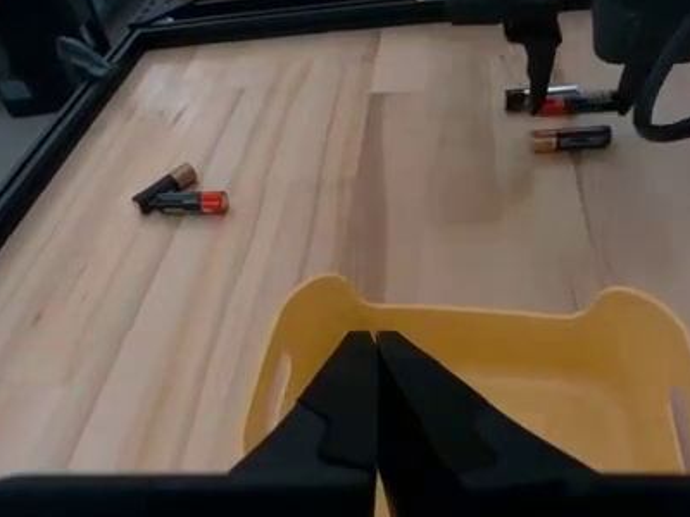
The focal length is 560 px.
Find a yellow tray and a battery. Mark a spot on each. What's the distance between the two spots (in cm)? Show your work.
Yellow tray: pixel (592, 374), depth ~ 24.4 cm
Battery: pixel (592, 137), depth ~ 35.5 cm
Difference in the image plane ~ 14.1 cm
Depth difference = 35.5 - 24.4 = 11.1 cm
Distance = sqrt(difference in the image plane**2 + depth difference**2) = sqrt(14.1**2 + 11.1**2) = 17.9 cm
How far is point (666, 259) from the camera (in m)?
0.29
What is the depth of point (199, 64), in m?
0.54
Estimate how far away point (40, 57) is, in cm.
219.4
